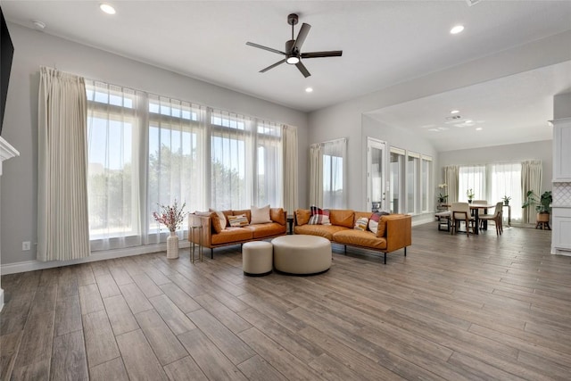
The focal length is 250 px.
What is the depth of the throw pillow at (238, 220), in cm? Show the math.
Edges: (228, 222), (248, 219)
Physical span: about 40.5 cm
Span in pixels = sqrt((248 - 228)^2 + (222 - 219)^2) = 20 px
Depth = focal length * physical span / span in pixels = 250 * 40.5 / 20 = 506.2 cm
